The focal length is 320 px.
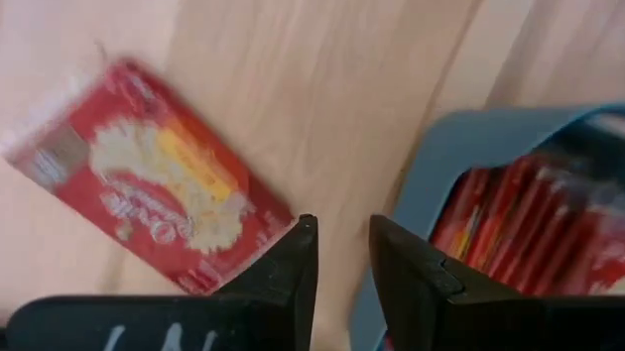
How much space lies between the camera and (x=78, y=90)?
210mm

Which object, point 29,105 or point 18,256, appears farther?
point 18,256

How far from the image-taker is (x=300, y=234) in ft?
0.290

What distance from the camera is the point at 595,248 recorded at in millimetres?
168

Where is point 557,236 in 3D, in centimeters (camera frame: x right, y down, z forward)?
(14.4, 3.6, 18.5)

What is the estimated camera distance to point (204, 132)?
22.4cm

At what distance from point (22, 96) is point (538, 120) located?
0.298m

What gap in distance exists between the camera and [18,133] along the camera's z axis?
0.211 m

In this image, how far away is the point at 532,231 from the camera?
0.198 m

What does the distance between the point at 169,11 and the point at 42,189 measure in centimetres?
15.1

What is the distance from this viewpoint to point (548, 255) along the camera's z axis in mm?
188

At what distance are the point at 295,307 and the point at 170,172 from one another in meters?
0.196

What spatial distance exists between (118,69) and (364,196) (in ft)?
0.646

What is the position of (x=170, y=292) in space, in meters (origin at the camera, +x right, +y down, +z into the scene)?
(-0.117, 0.097, 0.263)

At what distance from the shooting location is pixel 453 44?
0.790 ft

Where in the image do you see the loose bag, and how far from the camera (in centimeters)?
[146, 180], 22.7 centimeters

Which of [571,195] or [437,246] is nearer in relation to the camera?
[571,195]

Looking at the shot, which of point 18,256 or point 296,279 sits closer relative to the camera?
point 296,279
